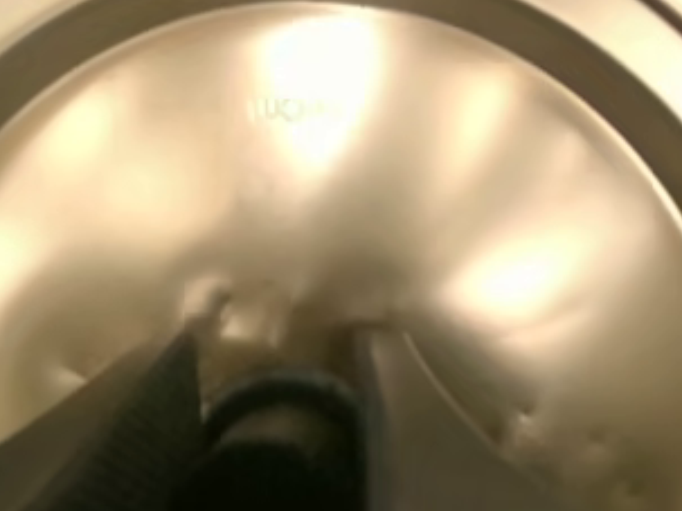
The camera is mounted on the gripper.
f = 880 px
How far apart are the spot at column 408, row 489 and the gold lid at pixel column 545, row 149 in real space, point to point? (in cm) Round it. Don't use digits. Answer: Seven centimetres.
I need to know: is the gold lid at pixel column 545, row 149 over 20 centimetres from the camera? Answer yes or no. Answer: No.
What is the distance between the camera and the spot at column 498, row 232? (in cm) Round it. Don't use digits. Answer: Fourteen centimetres.
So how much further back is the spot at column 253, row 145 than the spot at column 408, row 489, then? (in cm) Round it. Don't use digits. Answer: Six centimetres.
